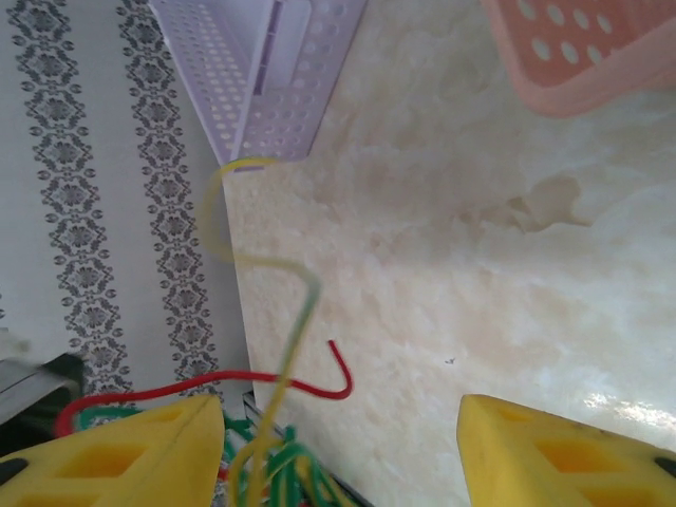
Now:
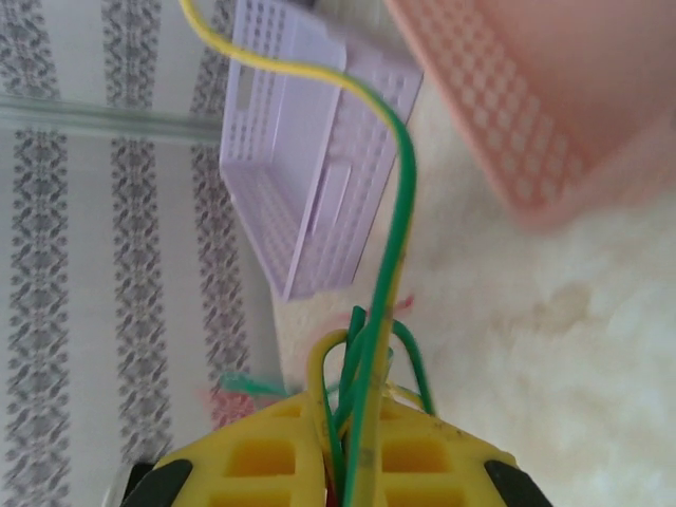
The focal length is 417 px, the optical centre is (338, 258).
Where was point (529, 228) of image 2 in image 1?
[543, 108]
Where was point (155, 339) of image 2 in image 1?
[90, 207]
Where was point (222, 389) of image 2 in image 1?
[169, 261]
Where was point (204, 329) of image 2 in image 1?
[146, 195]
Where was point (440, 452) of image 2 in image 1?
on the gripper
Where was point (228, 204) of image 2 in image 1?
[165, 48]
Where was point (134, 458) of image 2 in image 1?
[80, 327]
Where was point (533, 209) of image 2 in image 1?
[552, 81]
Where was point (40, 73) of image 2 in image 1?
out of view
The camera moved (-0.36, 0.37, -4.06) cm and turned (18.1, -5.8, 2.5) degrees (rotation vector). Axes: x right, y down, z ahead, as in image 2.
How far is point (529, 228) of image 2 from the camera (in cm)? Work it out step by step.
Match in image 1: (543, 108)
Lens distortion: small
Without the rotation = (543, 108) rotated by (-18.1, 5.8, -2.5) degrees = (579, 232)
Shift in x = 579 − 529 = 50 px
Pixels from centre = 579 − 338 = 241 px
Depth = (focal length × move right − pixels from centre × move ahead) / shift = (417 × (-0.36) − 241 × (-4.06)) / 50 = (-150.12 − (-978.46)) / 50 = 828.34 / 50 = 16.6 cm
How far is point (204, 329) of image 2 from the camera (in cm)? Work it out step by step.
Match in image 1: (146, 195)
Lens distortion: small
Without the rotation = (146, 195) rotated by (-18.1, 5.8, -2.5) degrees = (195, 335)
Shift in x = 195 − 204 = -9 px, too small to triangulate
Depth ≈ 70.5 cm
